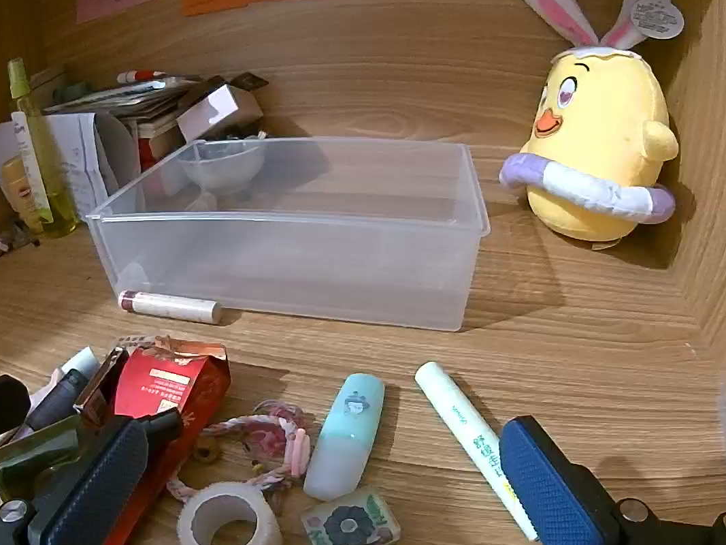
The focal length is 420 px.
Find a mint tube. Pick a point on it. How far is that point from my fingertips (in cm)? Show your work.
Where the fingertips would meet: at (325, 419), depth ~ 12.9 cm
Mint tube: at (345, 437), depth ~ 18.4 cm
Forward = object depth - fingertip depth = 18.4 - 12.9 = 5.5 cm
Right of the fingertips ~ 1.0 cm
Down from the fingertips ~ 2.4 cm
Total distance = sqrt(forward**2 + right**2 + down**2) = sqrt(5.5**2 + 1.0**2 + 2.4**2) = 6.1 cm
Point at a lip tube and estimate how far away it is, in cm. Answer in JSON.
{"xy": [169, 306], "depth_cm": 27.7}
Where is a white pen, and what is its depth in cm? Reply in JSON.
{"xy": [471, 437], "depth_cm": 17.7}
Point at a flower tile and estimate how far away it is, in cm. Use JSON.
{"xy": [351, 527], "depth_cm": 14.9}
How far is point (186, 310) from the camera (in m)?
0.274
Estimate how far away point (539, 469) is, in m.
0.083
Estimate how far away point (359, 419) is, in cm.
19.2
